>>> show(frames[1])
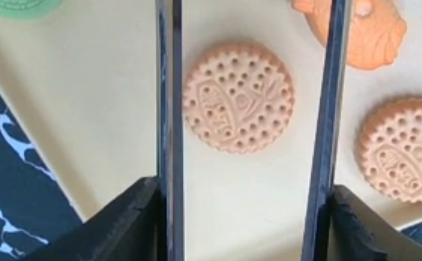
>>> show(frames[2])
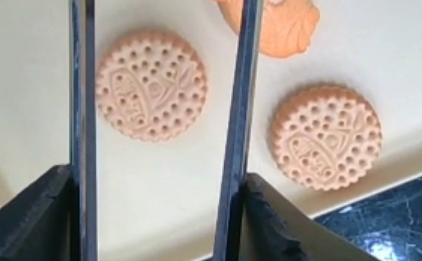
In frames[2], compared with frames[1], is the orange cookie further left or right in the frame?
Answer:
left
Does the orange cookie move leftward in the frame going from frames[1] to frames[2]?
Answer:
yes
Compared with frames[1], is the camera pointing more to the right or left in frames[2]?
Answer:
right
